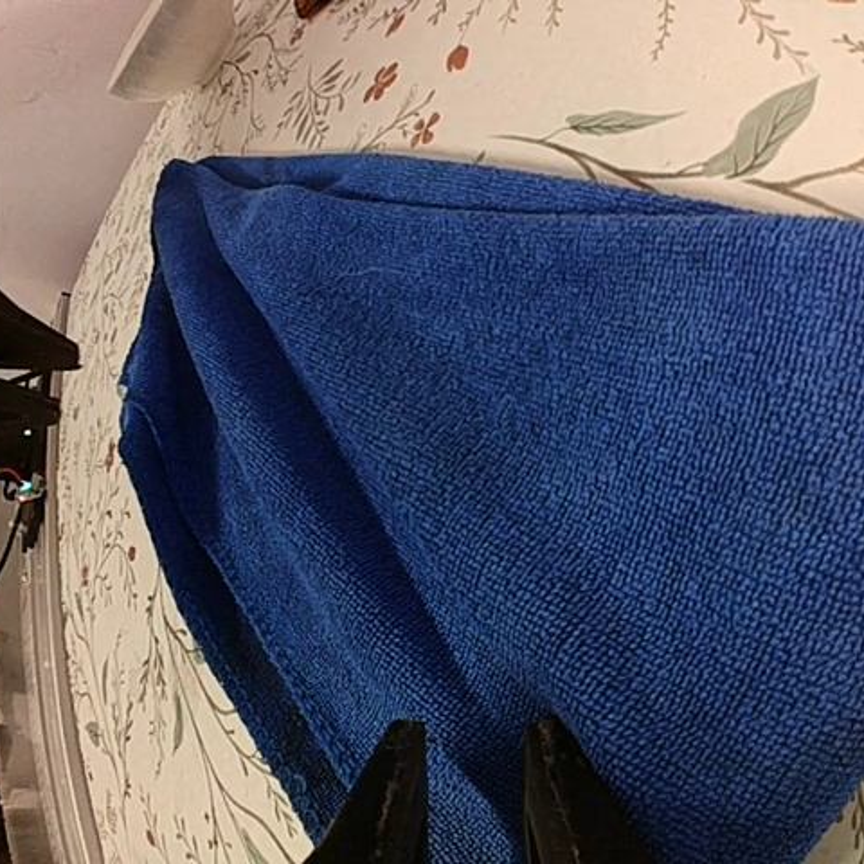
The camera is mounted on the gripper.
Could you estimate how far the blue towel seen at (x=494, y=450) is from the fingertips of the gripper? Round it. ~0.05 m
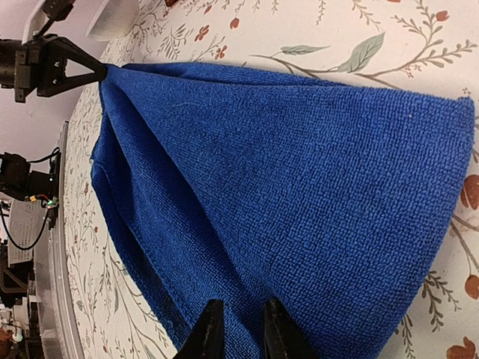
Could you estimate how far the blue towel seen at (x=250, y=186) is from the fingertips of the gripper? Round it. ~0.05 m
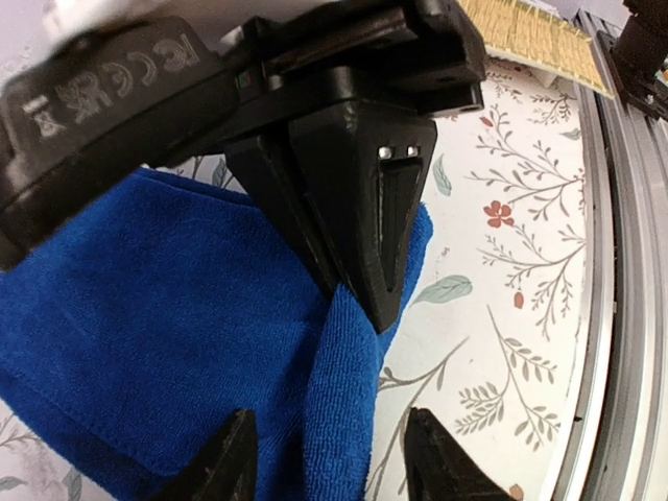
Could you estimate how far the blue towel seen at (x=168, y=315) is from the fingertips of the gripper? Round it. ~0.08 m
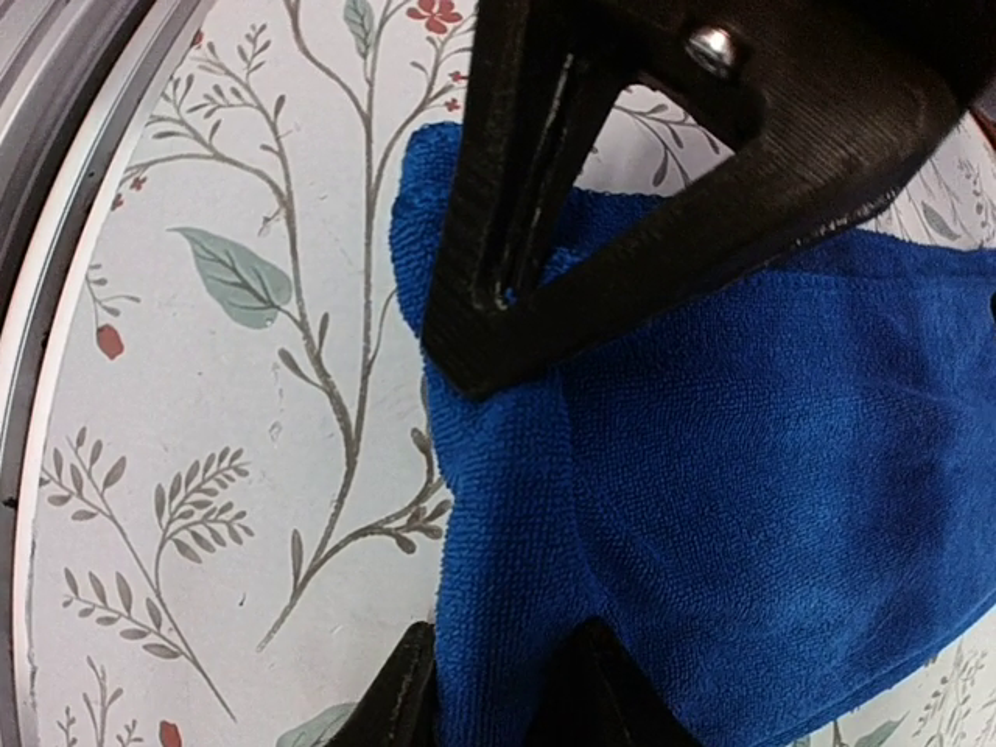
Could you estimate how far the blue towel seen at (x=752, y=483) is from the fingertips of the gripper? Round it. ~0.07 m
